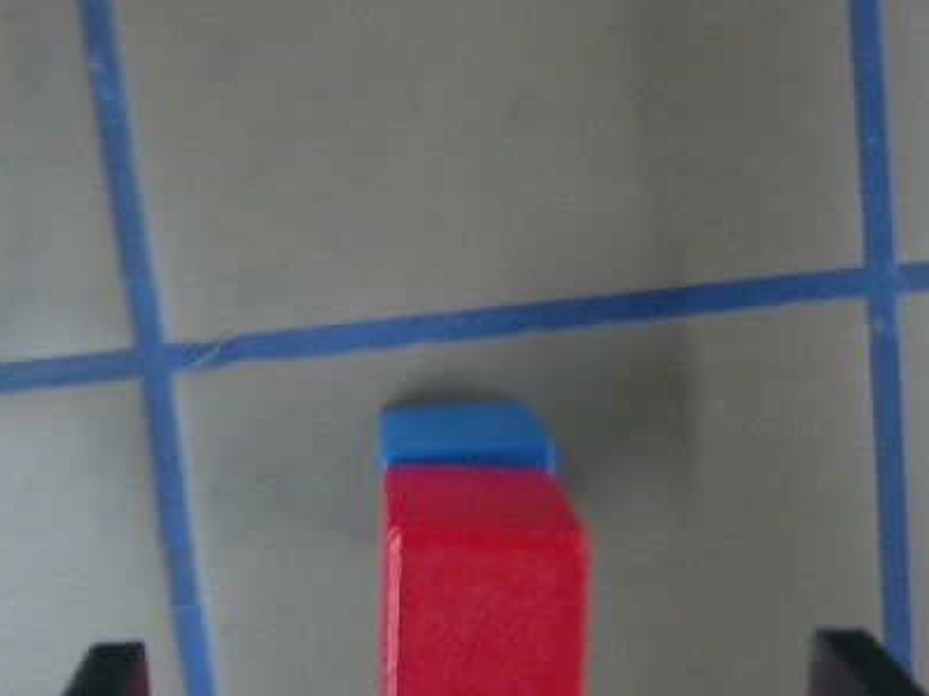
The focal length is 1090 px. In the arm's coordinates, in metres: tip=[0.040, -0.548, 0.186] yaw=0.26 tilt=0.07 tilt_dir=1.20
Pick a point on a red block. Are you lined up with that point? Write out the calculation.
Red block: at (484, 543)
Spot straight below the gripper: (415, 439)
Gap right in the image ~ 0.014 m
Gap up in the image ~ -0.013 m
Image right, in the arm's axes = (cos(yaw), sin(yaw)) = (cos(0.26), sin(0.26)) = (0.966, 0.257)
Image up, in the arm's axes = (-sin(yaw), cos(yaw)) = (-0.257, 0.966)
Move = gap right * image right + gap up * image up = 0.014 * (0.966, 0.257) + (-0.013) * (-0.257, 0.966) = (0.017, -0.009) m
New position = tip + move = (0.040, -0.548) + (0.017, -0.009) = (0.057, -0.557) m
Length of the move = sqrt(0.017**2 + (-0.009)**2) = 0.019 m
Lined up (within 0.02 m)? 0.019 < 0.02, so yes
